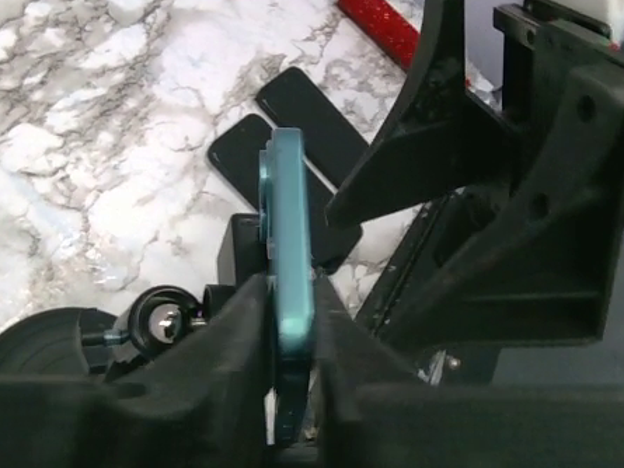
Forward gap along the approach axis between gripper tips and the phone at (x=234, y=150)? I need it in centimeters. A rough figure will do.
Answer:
25
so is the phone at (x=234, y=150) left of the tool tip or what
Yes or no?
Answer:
Yes.
